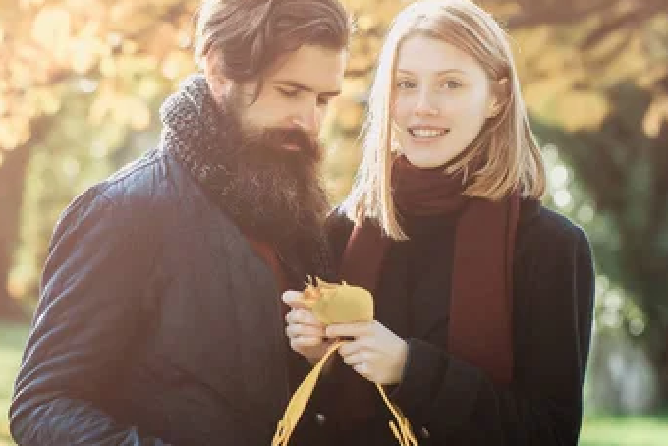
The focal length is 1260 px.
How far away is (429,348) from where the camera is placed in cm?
232

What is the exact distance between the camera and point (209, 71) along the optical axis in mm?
2448

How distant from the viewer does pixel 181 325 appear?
7.41ft

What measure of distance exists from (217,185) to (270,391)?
0.39 meters

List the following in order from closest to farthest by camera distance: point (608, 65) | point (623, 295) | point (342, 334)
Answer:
point (342, 334), point (608, 65), point (623, 295)

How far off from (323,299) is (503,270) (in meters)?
0.42

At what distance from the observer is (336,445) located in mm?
2479

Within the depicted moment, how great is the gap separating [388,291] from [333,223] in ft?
0.81

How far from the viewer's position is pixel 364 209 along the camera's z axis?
2627mm

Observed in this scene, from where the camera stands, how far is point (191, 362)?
2.26 metres

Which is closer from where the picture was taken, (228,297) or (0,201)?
(228,297)

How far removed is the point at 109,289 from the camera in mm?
2242

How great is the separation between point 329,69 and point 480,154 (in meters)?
0.38

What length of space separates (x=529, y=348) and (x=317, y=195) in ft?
1.68

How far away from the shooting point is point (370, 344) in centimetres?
225

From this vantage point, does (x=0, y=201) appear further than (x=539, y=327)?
Yes

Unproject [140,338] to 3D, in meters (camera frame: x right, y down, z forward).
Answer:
(-0.35, 0.21, 2.31)

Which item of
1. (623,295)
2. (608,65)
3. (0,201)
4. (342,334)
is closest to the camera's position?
(342,334)

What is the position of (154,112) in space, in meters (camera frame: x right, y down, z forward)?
(-2.19, -1.34, 15.37)

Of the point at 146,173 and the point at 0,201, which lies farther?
the point at 0,201

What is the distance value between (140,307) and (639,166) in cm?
897

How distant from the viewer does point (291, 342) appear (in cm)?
225

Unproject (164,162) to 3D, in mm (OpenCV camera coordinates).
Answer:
(-321, -115, 2390)
